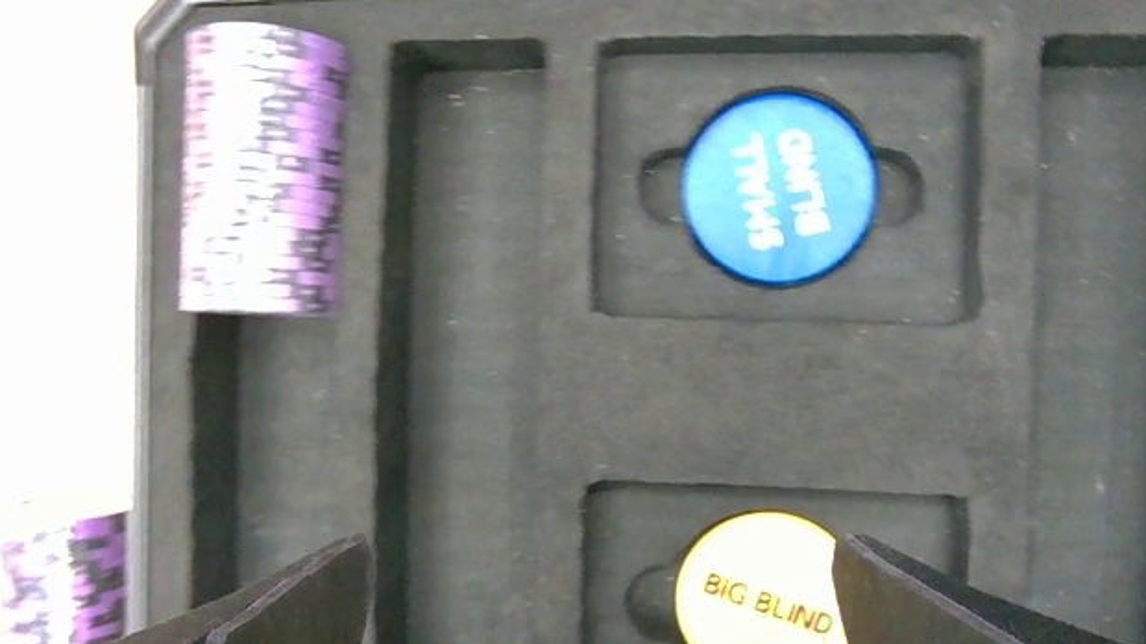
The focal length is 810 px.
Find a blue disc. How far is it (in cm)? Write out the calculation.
Pixel: (777, 169)
Edge pixels: (682, 188), (877, 188)
Size in pixels = 877 - 682 = 195 px
Real size ≈ 4.9 cm
Distance = focal length × real size / size in pixels = 810 × 4.9 / 195 = 20.4 cm
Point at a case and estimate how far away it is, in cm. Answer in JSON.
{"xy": [1065, 395], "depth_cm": 20.5}
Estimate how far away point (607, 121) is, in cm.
20.6
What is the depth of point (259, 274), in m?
0.189
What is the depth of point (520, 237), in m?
0.219
